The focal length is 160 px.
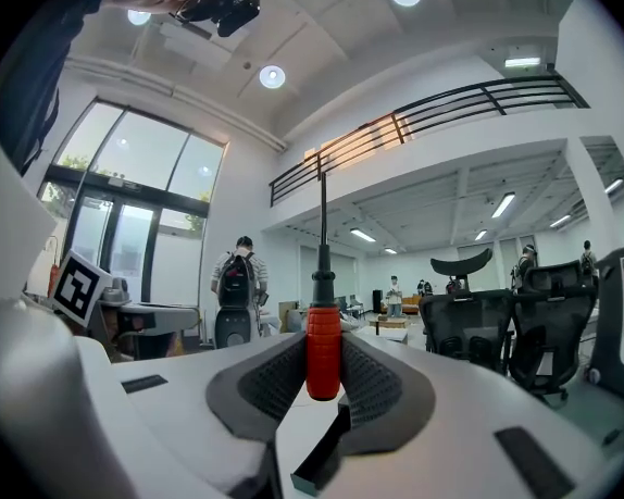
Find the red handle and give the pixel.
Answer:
(323, 358)

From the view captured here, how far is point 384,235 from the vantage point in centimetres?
436.0

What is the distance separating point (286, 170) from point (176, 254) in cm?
293.1

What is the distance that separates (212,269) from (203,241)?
1.768 ft

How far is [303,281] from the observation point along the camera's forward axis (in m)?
4.294

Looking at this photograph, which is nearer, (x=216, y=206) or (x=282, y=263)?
(x=216, y=206)

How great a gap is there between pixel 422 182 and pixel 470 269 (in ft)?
6.856

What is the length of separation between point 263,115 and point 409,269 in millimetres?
6767

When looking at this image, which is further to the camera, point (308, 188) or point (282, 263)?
point (282, 263)

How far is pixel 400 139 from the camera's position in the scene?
6.129ft

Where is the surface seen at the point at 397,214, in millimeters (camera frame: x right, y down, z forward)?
(1811, -747, 3169)

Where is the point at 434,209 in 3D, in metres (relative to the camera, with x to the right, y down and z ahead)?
(2.508, -0.837, 2.797)

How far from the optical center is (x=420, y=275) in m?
5.071

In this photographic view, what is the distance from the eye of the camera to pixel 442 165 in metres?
1.423

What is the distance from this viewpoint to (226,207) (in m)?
3.054

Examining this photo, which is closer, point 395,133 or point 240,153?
point 395,133

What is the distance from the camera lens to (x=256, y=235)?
11.254 feet

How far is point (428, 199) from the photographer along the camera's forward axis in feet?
8.222
